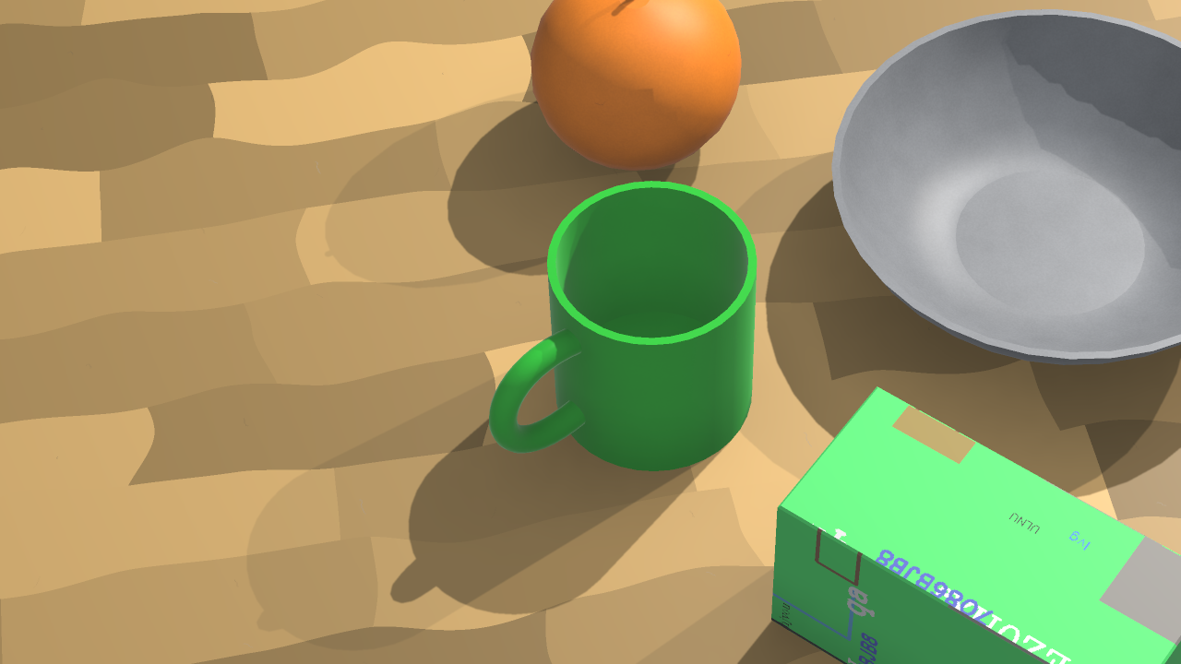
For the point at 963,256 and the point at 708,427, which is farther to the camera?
the point at 963,256

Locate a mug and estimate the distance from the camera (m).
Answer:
(642, 290), 0.965 m

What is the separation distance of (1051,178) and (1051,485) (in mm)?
202

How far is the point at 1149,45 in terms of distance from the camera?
1003 mm

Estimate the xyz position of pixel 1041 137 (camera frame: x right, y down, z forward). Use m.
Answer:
(0.177, -0.076, 1.018)

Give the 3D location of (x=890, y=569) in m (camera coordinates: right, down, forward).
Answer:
(0.095, 0.075, 0.825)

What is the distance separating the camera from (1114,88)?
101.3cm

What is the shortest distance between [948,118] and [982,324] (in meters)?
0.10

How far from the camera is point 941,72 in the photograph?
39.74 inches

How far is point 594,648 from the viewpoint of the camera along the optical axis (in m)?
0.89

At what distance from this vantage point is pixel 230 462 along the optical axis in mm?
944

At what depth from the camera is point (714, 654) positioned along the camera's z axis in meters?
0.89

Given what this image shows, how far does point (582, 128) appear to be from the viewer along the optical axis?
3.224 ft

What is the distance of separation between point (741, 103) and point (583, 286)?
13.9 cm

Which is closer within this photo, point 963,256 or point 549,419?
point 549,419

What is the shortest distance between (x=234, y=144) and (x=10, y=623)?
9.00 inches

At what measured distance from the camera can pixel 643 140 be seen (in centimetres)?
98.0

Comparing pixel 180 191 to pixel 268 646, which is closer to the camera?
pixel 268 646
